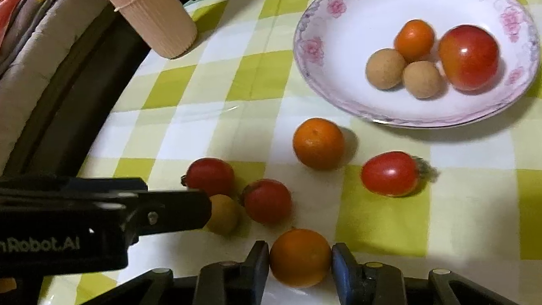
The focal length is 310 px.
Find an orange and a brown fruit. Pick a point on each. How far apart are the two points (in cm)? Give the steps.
Orange: pixel (300, 257), depth ≈ 12.9 cm
Brown fruit: pixel (223, 214), depth ≈ 19.2 cm
Difference in the image plane ≈ 4.9 cm
Depth difference = 19.2 - 12.9 = 6.3 cm
Straight-line distance = √(difference in the image plane² + depth difference²) = √(4.9² + 6.3²) = 8.0 cm
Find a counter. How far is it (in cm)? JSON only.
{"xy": [503, 213], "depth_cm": 15.2}
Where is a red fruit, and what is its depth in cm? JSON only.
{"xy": [211, 175], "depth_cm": 20.1}
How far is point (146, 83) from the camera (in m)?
0.318
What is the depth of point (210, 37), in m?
0.316
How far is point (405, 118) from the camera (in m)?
0.184
